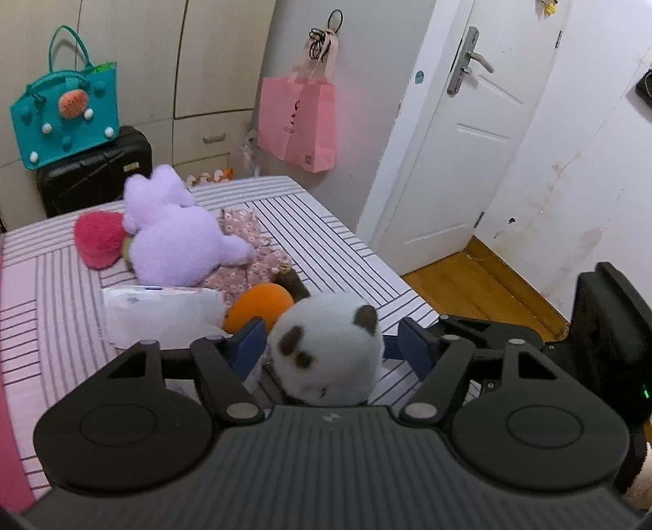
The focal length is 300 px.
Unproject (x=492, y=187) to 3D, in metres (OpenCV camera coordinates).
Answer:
(0.829, -0.323, 1.363)

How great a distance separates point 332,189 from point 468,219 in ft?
2.83

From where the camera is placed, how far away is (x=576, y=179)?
106.8cm

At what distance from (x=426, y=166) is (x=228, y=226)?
2.630 ft

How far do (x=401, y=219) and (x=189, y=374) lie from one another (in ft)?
3.27

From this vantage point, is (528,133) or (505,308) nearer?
(528,133)

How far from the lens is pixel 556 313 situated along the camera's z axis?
1288mm

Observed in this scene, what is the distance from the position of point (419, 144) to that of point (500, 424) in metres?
0.86

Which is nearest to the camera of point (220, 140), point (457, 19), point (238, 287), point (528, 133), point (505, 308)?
point (238, 287)

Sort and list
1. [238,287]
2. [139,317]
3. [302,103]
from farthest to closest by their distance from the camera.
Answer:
[302,103]
[238,287]
[139,317]

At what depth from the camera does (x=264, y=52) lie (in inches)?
39.08

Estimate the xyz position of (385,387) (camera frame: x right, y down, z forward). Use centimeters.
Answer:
(4.3, 10.4, 21.3)

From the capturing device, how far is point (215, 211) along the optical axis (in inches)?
12.82

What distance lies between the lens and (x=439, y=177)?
990mm

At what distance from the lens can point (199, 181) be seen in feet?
3.71

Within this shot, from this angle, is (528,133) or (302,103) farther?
(528,133)

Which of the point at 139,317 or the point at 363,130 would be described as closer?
the point at 139,317

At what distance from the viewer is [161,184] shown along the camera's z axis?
0.21m

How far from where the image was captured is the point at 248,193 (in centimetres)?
37.0

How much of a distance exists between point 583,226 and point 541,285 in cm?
40.9

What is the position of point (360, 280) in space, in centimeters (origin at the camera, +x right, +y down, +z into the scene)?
(3.1, 2.8, 30.1)

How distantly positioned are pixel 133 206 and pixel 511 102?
4.241ft

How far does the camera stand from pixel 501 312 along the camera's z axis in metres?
1.36
